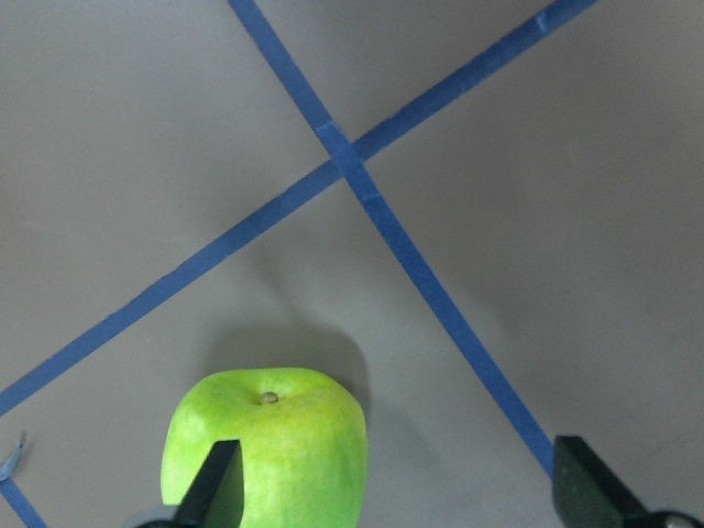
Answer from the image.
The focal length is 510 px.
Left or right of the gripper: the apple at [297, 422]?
left

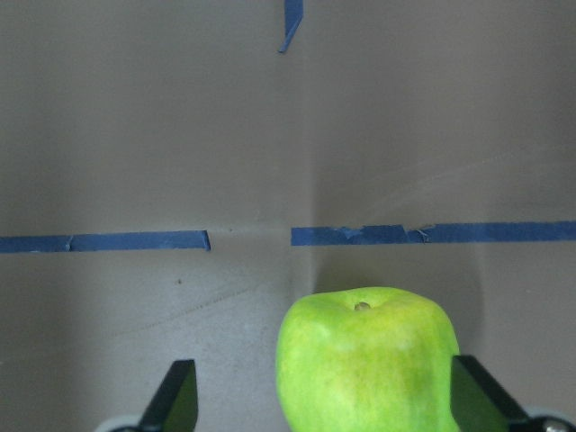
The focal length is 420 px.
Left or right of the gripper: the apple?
right

